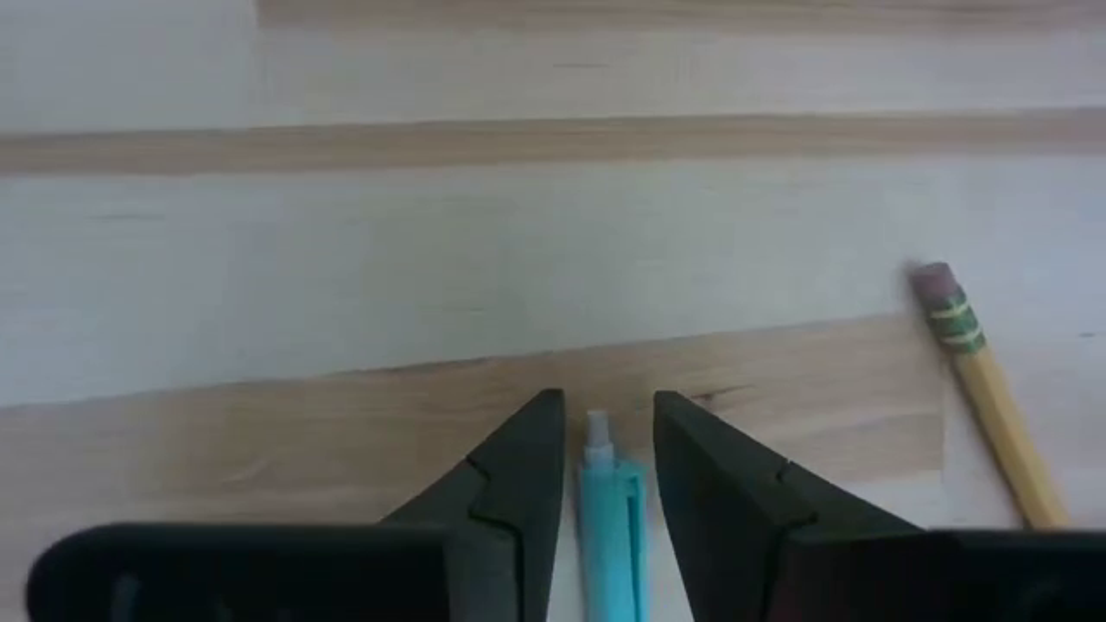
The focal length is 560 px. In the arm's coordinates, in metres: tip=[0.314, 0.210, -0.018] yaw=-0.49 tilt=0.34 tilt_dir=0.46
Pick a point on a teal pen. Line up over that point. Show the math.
Teal pen: at (603, 508)
Going straight down, the gripper lands at: (607, 408)
Gap right in the image: about -0.003 m
Gap up in the image: about -0.018 m
Image right, in the arm's axes = (cos(yaw), sin(yaw)) = (cos(-0.49), sin(-0.49)) = (0.882, -0.471)
Image up, in the arm's axes = (-sin(yaw), cos(yaw)) = (0.471, 0.882)
Move = gap right * image right + gap up * image up = -0.003 * (0.882, -0.471) + (-0.018) * (0.471, 0.882) = (-0.011, -0.014) m
New position = tip + move = (0.314, 0.210) + (-0.011, -0.014) = (0.303, 0.196) m
Distance to move = sqrt((-0.011)^2 + (-0.014)^2) = 0.018 m
Lined up to begin with (within 0.02 m)? 0.018 < 0.02, so yes
